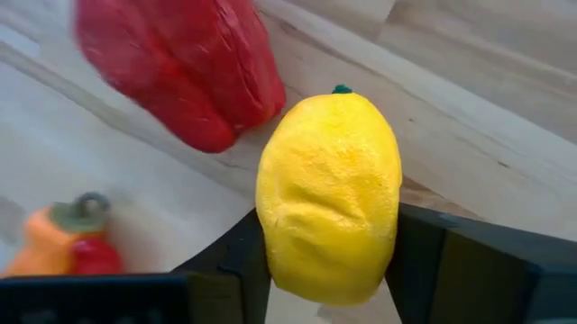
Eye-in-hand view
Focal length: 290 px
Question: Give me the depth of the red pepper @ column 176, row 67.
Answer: 9.5 cm

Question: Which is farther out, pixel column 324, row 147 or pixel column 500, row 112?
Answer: Pixel column 500, row 112

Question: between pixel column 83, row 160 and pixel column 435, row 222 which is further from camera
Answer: Pixel column 83, row 160

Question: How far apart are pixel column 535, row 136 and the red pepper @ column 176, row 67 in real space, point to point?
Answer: 14.5 cm

